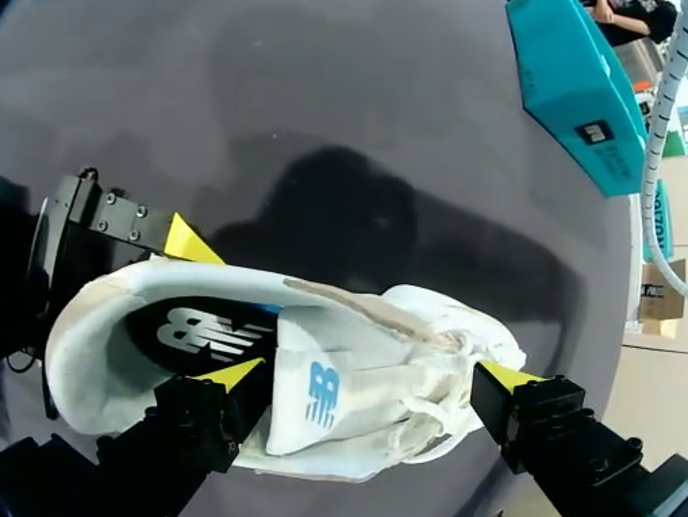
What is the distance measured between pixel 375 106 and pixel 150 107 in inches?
7.00

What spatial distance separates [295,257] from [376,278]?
62 mm

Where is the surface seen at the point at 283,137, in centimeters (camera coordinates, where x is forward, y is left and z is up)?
(18.5, 4.4, 8.5)

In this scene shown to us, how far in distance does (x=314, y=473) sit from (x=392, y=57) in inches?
12.07

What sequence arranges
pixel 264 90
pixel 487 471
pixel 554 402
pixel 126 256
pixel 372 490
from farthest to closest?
pixel 487 471
pixel 372 490
pixel 264 90
pixel 126 256
pixel 554 402

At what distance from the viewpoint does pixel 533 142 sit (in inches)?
11.62

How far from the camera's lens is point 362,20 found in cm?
20.8

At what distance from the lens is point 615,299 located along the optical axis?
0.44m

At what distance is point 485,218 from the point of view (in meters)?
0.25

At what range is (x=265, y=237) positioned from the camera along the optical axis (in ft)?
0.60

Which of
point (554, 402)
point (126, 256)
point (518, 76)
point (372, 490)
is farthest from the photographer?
point (518, 76)

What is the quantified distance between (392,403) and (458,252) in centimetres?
16.3

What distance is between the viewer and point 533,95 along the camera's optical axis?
0.28m

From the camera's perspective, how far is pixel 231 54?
0.551 ft

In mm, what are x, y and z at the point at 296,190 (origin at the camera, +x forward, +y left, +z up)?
(189, 33, 46)

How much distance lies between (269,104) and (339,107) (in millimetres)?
55

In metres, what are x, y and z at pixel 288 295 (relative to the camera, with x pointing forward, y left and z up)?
(0.096, 0.019, -0.013)

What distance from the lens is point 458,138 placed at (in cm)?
24.3

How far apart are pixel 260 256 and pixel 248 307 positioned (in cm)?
5.5

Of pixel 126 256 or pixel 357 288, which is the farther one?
pixel 357 288

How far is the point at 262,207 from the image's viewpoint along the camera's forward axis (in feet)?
0.59

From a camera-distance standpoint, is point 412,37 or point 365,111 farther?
point 412,37
